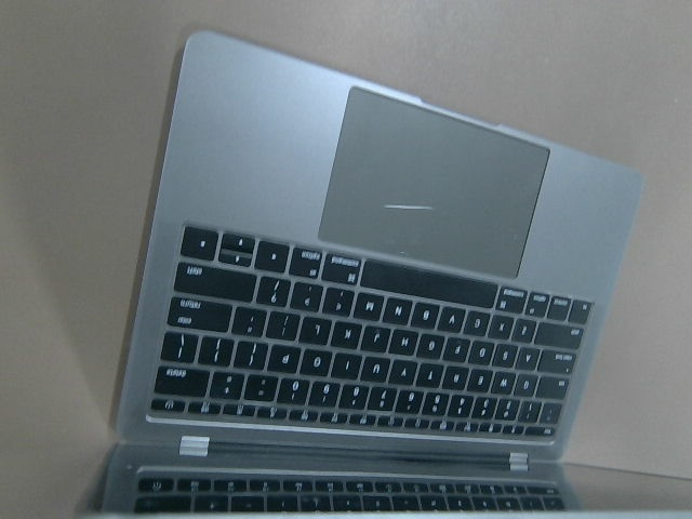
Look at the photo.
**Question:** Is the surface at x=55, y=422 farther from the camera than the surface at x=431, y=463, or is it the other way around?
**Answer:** the surface at x=431, y=463

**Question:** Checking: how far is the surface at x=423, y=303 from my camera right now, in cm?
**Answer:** about 30.5 centimeters

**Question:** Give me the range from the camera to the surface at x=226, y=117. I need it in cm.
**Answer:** about 25.3 centimeters

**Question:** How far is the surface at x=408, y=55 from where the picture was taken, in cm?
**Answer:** about 28.5 centimeters

